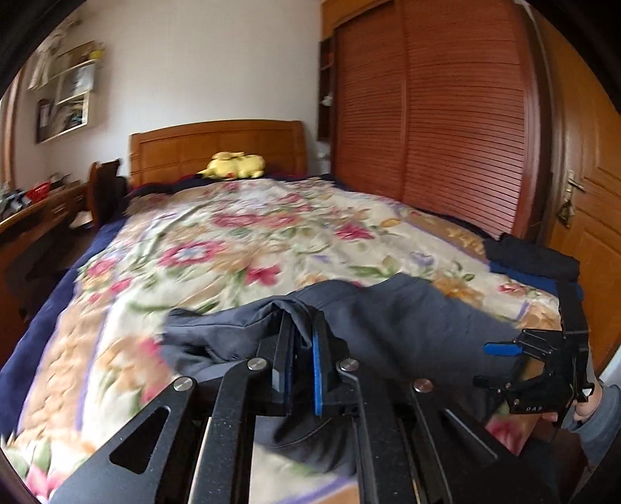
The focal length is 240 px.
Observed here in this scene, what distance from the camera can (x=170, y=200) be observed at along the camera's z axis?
3.992 feet

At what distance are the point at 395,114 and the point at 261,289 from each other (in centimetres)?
117.8

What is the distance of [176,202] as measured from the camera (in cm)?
117.4

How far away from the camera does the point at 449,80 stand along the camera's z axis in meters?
0.686

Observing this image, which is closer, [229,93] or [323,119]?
[229,93]

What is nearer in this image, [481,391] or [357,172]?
[481,391]

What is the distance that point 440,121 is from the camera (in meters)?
0.827

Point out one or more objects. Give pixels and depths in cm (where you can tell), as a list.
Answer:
- cluttered desk (31, 225)
- yellow plush toy (233, 165): 147.7 cm
- slatted wardrobe (427, 116): 87.9 cm
- wooden headboard (217, 144): 155.7 cm
- door (590, 194)
- floral bedspread (233, 240): 73.0 cm

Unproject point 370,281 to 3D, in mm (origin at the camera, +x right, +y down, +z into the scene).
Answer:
(150, 48, 529)

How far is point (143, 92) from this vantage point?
116.9 cm

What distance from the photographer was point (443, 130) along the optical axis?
83.1cm

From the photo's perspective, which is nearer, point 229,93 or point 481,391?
point 481,391

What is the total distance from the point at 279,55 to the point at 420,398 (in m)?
2.280

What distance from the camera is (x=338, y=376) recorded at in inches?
3.19

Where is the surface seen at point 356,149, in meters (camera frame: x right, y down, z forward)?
(0.344, -0.735, 1.439)

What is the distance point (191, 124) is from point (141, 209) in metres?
0.819

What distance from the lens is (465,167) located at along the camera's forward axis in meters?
0.788

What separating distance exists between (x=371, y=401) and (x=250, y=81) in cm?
211.1
